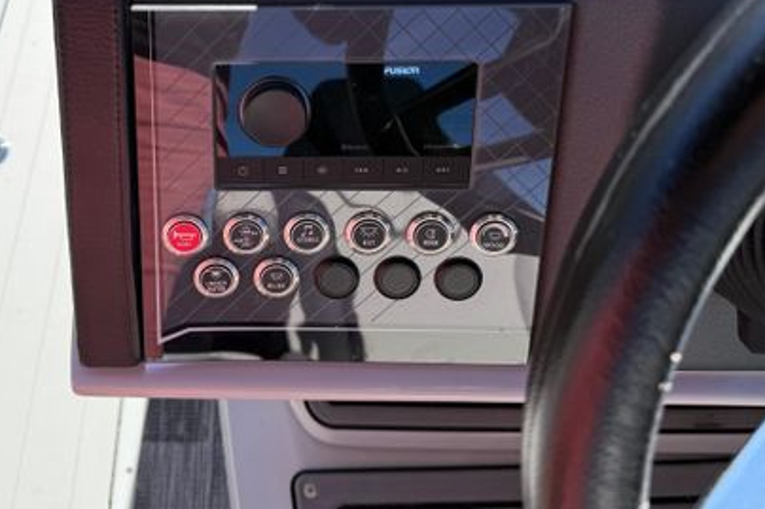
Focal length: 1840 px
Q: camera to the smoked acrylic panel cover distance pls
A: ~125.2 centimeters
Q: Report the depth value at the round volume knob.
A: ~117.6 centimeters
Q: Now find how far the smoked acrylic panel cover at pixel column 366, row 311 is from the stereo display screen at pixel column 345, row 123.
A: ~14.6 centimeters
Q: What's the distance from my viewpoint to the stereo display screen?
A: ~118.6 centimeters
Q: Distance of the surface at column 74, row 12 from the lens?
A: ~116.4 centimeters
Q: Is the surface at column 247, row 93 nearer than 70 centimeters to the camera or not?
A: No
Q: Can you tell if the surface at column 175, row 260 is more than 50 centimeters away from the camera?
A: Yes
